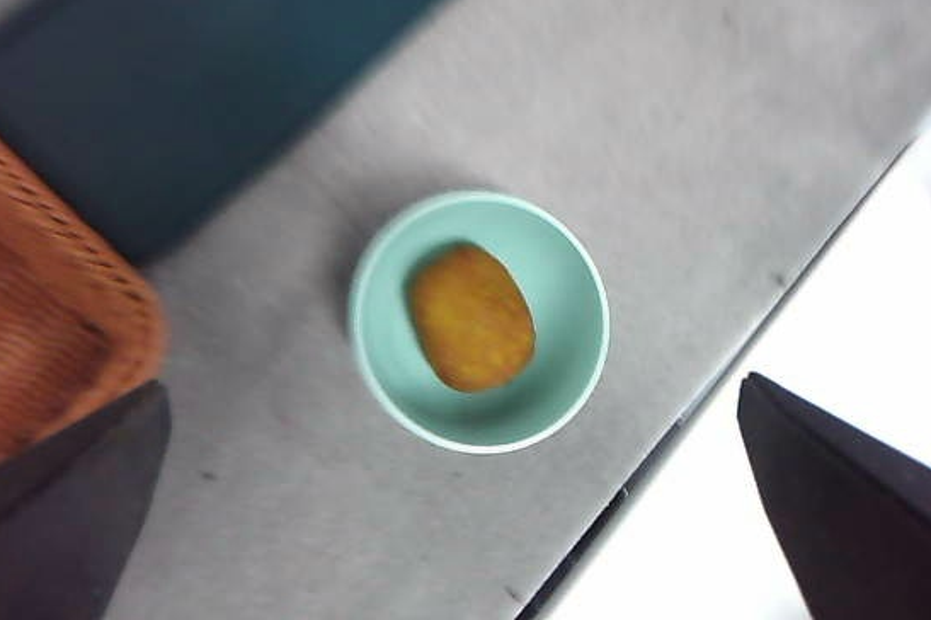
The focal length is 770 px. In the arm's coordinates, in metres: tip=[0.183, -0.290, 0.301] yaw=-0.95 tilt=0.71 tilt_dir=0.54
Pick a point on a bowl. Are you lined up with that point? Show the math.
Bowl: at (509, 416)
Spot straight below the gripper: (423, 465)
Offset right in the picture ≈ 0.040 m
Offset up in the picture ≈ 0.022 m
Picture right, in the arm's axes = (cos(yaw), sin(yaw)) = (cos(-0.95), sin(-0.95)) = (0.582, -0.813)
Picture up, in the arm's axes = (-sin(yaw), cos(yaw)) = (0.813, 0.582)
Move = offset right × picture right + offset up × picture up = 0.040 × (0.582, -0.813) + 0.022 × (0.813, 0.582) = (0.041, -0.020) m
New position = tip + move = (0.183, -0.290) + (0.041, -0.020) = (0.224, -0.310) m
Distance to move = √(0.041² + (-0.020)²) = 0.046 m
Lined up (within 0.02 m)? 0.046 ≥ 0.02, so no
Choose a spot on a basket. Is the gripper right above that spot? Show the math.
Basket: at (29, 326)
Spot straight below the gripper: (423, 465)
Offset right in the picture ≈ -0.196 m
Offset up in the picture ≈ 0.066 m
Picture right, in the arm's axes = (cos(yaw), sin(yaw)) = (cos(-0.95), sin(-0.95)) = (0.582, -0.813)
Picture up, in the arm's axes = (-sin(yaw), cos(yaw)) = (0.813, 0.582)
Move = offset right × picture right + offset up × picture up = -0.196 × (0.582, -0.813) + 0.066 × (0.813, 0.582) = (-0.060, 0.198) m
New position = tip + move = (0.183, -0.290) + (-0.060, 0.198) = (0.123, -0.092) m
Distance to move = √((-0.060)² + 0.198²) = 0.207 m
Lined up (within 0.02 m)? 0.207 ≥ 0.02, so no
